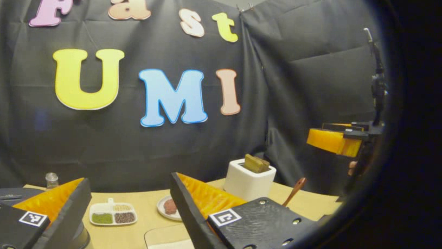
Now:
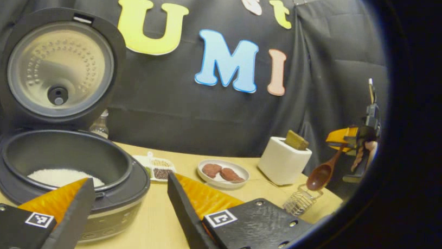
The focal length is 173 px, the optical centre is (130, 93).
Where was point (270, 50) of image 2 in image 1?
[217, 72]
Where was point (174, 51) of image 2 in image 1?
[114, 101]
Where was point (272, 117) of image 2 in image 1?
[232, 136]
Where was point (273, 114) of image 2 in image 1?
[233, 133]
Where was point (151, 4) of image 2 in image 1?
[84, 53]
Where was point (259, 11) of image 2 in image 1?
[201, 32]
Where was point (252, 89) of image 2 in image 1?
[204, 118]
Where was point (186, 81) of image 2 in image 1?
[132, 127]
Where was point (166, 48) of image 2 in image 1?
[105, 100]
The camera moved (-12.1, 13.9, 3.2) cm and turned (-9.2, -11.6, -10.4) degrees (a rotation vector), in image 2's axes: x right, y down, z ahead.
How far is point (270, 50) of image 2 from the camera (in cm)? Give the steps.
In image 1: (217, 72)
Lens distortion: too large to triangulate
Depth by eye ≈ 83.6 cm
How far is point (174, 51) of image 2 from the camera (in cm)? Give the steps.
In image 1: (114, 101)
Lens distortion: too large to triangulate
Depth by eye ≈ 85.5 cm
